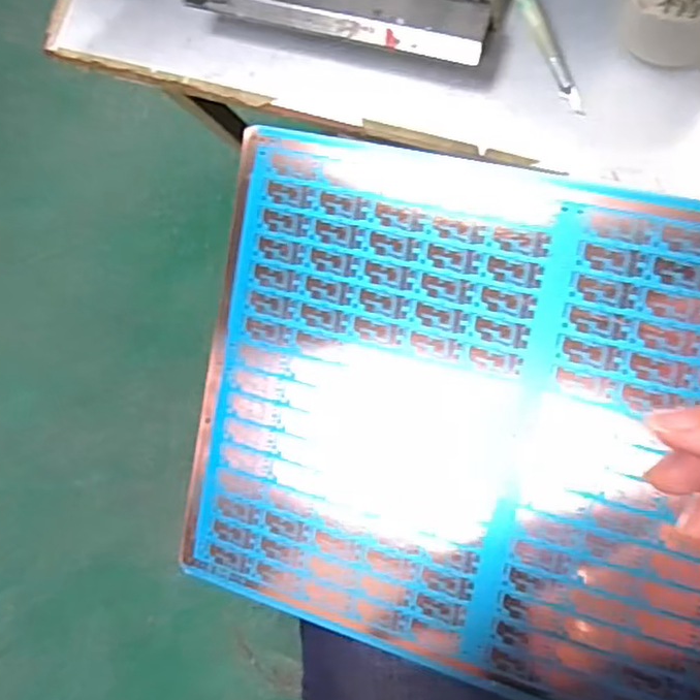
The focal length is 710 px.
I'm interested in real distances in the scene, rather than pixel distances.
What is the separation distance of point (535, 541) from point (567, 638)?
1.99 inches

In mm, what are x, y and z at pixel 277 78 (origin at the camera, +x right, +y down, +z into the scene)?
(-47, -177, 464)

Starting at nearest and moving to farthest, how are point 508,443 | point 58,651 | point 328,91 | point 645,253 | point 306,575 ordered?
1. point 645,253
2. point 508,443
3. point 306,575
4. point 328,91
5. point 58,651

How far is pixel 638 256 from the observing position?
11.76 inches

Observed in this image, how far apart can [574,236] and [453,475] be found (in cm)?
12.8

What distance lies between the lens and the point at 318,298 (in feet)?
1.179

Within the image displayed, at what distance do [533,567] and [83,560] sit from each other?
864 mm

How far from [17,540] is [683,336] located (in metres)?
1.021

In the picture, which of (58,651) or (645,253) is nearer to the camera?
(645,253)

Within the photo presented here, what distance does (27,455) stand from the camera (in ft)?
3.518

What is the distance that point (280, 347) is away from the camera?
0.372 metres

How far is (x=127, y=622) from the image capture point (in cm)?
102.2

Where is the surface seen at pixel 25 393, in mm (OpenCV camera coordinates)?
(-467, 62, 1074)

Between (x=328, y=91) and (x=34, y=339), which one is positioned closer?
(x=328, y=91)

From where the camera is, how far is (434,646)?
36.2 cm

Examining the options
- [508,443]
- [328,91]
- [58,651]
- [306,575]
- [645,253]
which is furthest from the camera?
[58,651]

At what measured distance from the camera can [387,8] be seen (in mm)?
413

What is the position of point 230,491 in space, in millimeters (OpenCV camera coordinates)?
(-63, 76, 394)

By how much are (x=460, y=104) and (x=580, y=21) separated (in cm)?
8.7

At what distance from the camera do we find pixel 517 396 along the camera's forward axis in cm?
32.8

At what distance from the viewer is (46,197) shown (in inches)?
44.25

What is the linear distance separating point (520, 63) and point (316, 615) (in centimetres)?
33.8

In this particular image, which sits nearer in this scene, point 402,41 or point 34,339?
point 402,41
